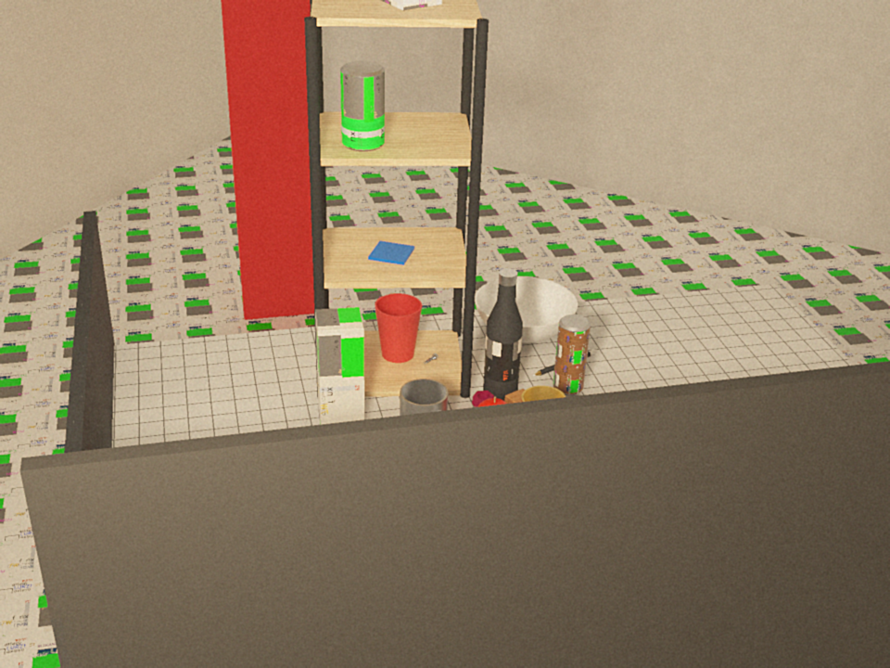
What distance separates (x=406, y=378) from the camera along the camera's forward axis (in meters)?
1.956

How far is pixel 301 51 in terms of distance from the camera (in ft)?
11.526

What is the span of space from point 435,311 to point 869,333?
5.012 ft

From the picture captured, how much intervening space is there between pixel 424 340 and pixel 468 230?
1.151ft

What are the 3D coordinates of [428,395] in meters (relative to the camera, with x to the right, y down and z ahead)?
(-0.026, 0.099, 1.822)

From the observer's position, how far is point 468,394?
1928 mm

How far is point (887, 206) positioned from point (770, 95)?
0.631 meters

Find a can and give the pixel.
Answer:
[362, 106]

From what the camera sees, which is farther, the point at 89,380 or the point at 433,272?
the point at 433,272

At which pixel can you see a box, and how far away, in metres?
[340,365], 1.762 metres

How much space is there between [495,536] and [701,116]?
3.733 meters

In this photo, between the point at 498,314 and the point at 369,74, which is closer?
the point at 369,74

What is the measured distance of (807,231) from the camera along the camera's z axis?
15.264 feet

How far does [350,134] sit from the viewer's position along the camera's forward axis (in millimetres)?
1712

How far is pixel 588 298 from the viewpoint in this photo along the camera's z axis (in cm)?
416.0

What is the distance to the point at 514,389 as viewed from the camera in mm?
1921

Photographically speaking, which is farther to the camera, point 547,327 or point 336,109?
point 336,109

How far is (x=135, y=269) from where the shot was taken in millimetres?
4245

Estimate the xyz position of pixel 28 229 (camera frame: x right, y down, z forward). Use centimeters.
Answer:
(-159.9, -40.0, 437.1)
